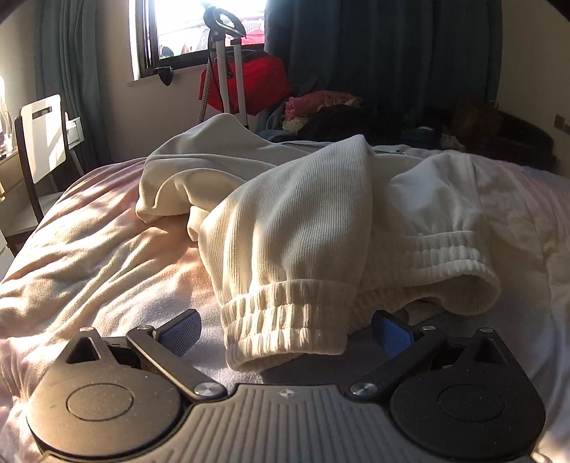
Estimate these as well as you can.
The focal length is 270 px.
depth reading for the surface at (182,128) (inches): 53.1
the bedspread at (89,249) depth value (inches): 9.9
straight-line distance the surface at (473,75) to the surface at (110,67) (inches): 90.9
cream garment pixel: (296,228)
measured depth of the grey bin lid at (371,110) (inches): not in frame
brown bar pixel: brown bar not visible
